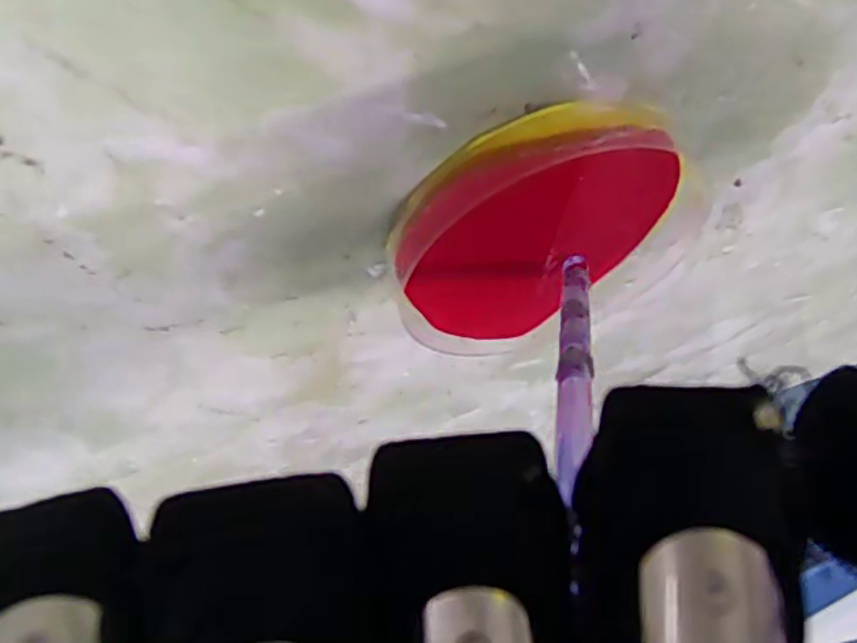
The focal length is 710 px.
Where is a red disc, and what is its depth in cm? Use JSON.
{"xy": [582, 201], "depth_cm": 17.3}
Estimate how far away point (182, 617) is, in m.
0.063
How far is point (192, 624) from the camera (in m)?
0.062
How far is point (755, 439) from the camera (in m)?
0.075
